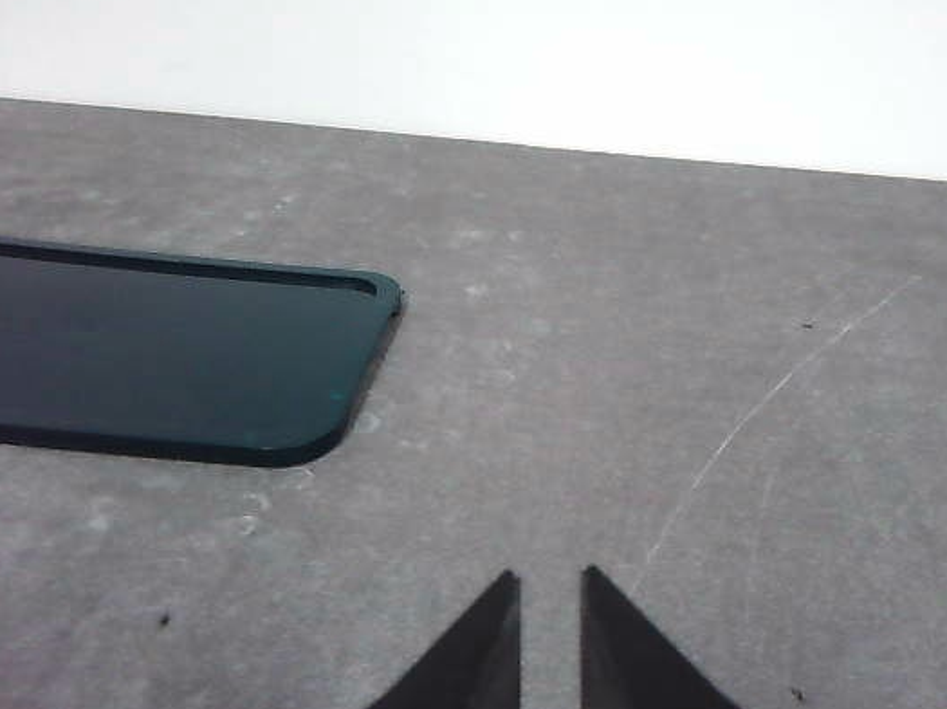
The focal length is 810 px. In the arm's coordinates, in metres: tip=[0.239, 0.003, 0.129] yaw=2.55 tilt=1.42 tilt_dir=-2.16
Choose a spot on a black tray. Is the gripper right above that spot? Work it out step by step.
Black tray: pixel (92, 349)
Where the gripper would land: below the picture
Gap right in the picture ~ -0.205 m
Gap up in the picture ~ 0.241 m
Picture right, in the arm's axes = (cos(yaw), sin(yaw)) = (cos(2.55), sin(2.55)) = (-0.830, 0.558)
Picture up, in the arm's axes = (-sin(yaw), cos(yaw)) = (-0.558, -0.830)
Move = gap right * picture right + gap up * picture up = -0.205 * (-0.830, 0.558) + 0.241 * (-0.558, -0.830) = (0.036, -0.314) m
Goal = tip + move = (0.239, 0.003) + (0.036, -0.314) = (0.275, -0.311) m
Length of the move = sqrt(0.036**2 + (-0.314)**2) = 0.316 m
Lined up (within 0.02 m)? 0.316 >= 0.02, so no
